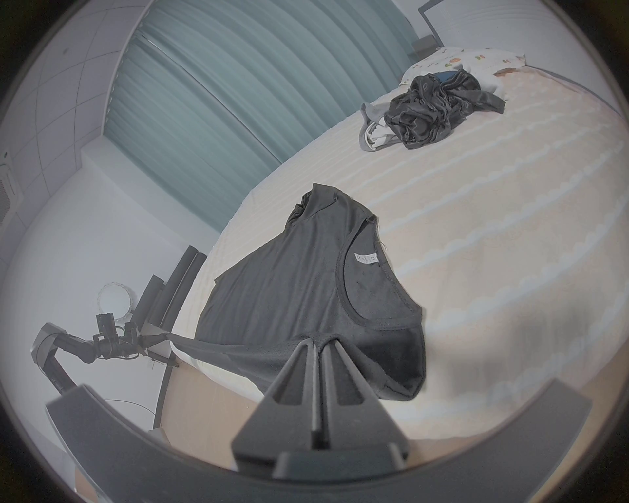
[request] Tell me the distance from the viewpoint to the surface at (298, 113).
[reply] 124.4 centimetres
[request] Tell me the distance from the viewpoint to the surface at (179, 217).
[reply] 205.2 centimetres
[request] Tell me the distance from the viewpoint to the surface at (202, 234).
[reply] 232.3 centimetres
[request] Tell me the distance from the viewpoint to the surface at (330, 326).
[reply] 20.3 centimetres
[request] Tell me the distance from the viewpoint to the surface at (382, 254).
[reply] 21.9 centimetres
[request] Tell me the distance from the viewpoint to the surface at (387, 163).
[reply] 34.1 centimetres
